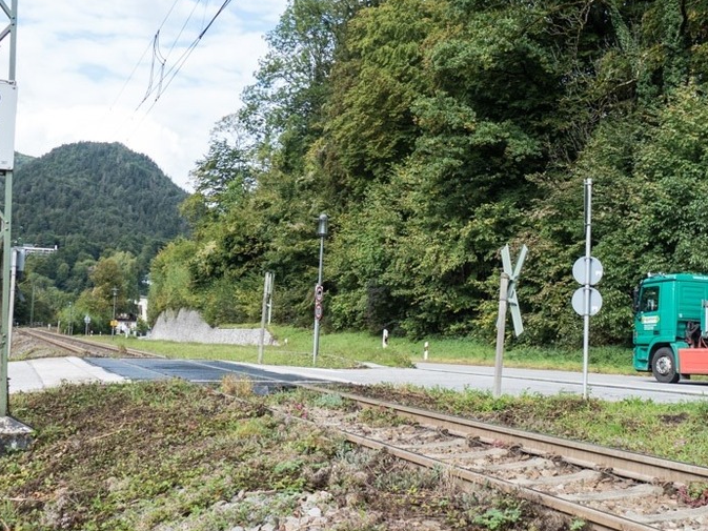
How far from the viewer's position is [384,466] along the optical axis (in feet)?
26.4

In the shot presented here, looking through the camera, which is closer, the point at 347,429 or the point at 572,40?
the point at 347,429

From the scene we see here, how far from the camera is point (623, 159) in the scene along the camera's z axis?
31.1 metres

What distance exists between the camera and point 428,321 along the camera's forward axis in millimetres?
42206

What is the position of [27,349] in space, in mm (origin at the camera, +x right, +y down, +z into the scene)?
(-12278, 3143, 35015)

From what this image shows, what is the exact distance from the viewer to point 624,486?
298 inches

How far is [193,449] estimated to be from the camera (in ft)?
30.6

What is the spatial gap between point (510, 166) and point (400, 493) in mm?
30775

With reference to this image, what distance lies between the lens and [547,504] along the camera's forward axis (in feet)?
21.4

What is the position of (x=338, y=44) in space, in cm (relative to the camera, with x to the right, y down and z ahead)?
(-102, -1461, 5836)

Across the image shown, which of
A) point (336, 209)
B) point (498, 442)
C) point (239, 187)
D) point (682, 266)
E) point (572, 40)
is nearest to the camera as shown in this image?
point (498, 442)

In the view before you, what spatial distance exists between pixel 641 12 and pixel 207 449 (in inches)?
1146

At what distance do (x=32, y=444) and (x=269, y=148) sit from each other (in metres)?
51.4

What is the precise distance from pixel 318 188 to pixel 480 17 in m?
19.8

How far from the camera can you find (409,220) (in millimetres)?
43519

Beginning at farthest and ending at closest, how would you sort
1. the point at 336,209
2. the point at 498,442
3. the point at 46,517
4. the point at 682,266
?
the point at 336,209
the point at 682,266
the point at 498,442
the point at 46,517

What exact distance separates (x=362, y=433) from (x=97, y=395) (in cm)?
551

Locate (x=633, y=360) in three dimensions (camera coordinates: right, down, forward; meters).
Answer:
(8.02, 2.71, 25.08)

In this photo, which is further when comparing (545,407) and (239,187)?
(239,187)

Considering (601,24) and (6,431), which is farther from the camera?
(601,24)

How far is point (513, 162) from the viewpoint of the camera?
120ft

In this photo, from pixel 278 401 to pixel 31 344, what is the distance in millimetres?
30216

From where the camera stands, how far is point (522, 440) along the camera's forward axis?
9.70 metres
